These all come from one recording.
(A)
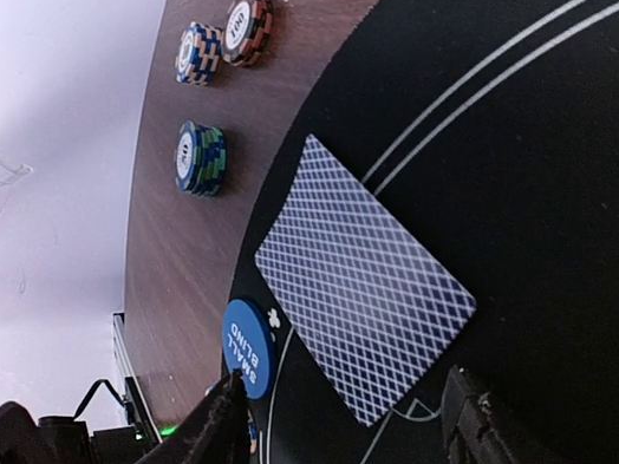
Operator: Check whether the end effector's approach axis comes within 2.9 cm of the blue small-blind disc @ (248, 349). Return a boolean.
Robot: False
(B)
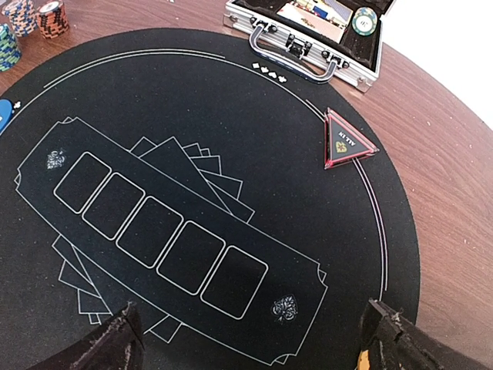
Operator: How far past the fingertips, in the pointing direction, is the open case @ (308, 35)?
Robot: 25.4 cm
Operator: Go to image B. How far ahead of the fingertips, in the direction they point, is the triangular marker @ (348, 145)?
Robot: 17.4 cm
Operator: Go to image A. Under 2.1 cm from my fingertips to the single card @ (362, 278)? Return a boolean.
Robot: False
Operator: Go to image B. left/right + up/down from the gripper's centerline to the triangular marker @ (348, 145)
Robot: 9.4 cm to the right, 2.4 cm up
